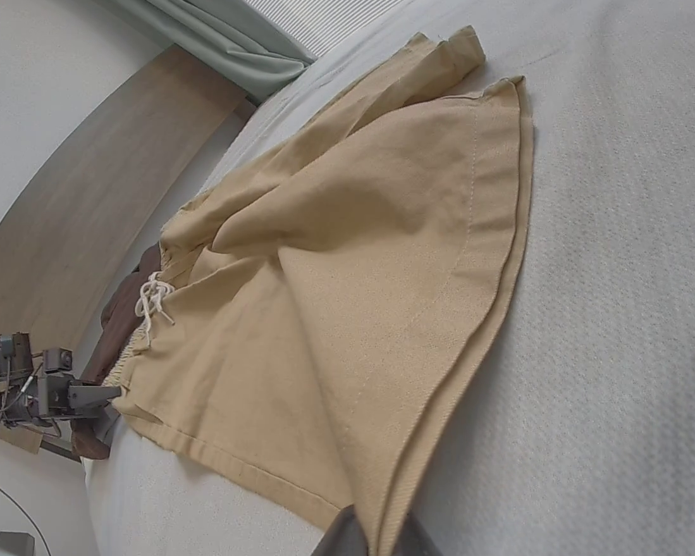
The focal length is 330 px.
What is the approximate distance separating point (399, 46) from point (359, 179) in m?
0.367

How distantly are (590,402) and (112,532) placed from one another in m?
0.428

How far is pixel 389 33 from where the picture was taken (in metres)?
0.532

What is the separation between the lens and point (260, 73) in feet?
3.808

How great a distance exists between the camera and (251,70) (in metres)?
1.153

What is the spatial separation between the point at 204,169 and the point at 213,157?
0.070 meters

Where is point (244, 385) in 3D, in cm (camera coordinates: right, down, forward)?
(-5.6, 5.6, 16.6)

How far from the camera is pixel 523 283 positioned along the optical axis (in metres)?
0.091

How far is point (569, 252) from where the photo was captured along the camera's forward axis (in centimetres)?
8.6

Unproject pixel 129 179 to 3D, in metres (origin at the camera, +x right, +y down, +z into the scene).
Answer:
(-0.713, -0.342, 0.973)

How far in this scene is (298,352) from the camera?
0.148 metres

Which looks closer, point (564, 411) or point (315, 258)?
point (564, 411)

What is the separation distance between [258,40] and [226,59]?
0.141m

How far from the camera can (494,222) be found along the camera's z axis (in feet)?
0.341

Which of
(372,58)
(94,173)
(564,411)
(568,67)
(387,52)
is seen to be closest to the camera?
(564,411)

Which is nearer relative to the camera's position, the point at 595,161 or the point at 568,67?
the point at 595,161

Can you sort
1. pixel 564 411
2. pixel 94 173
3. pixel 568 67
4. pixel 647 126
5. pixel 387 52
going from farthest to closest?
pixel 94 173
pixel 387 52
pixel 568 67
pixel 647 126
pixel 564 411

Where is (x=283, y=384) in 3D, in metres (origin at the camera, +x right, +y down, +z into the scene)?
(-0.030, 0.048, 0.144)

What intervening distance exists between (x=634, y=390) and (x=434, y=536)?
63mm

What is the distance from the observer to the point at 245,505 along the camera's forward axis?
0.413 feet

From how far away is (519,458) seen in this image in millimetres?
65

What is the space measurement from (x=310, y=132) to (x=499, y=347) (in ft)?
0.666

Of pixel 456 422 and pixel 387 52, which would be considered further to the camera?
pixel 387 52
